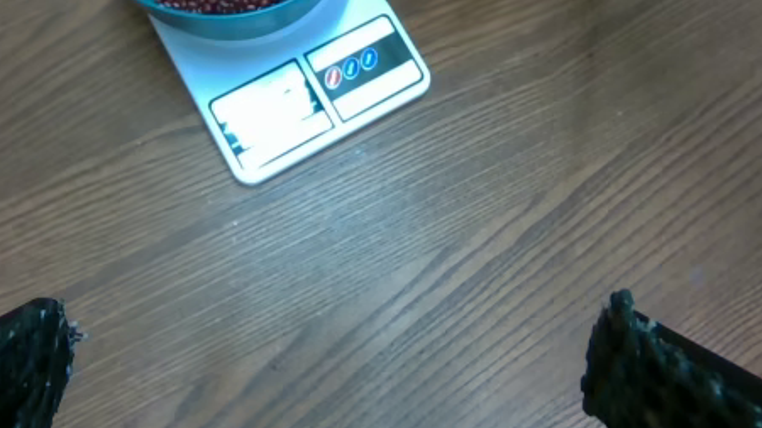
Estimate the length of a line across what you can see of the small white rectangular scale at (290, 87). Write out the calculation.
Physical size ≈ 15.1 cm
Edges: (197, 105), (387, 5)
Apparent size = √((387 - 197)² + (105 - 5)²) = 215 px
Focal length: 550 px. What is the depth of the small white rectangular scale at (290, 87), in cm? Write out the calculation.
Distance from the camera = focal length × physical size / apparent size = 550 × 15.1 / 215 = 38.6 cm
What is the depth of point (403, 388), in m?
0.339
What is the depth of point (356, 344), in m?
0.345
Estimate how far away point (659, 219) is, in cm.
37.8
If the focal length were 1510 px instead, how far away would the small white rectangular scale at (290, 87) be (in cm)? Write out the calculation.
Distance from the camera = focal length × physical size / apparent size = 1510 × 15.1 / 215 = 106.1 cm
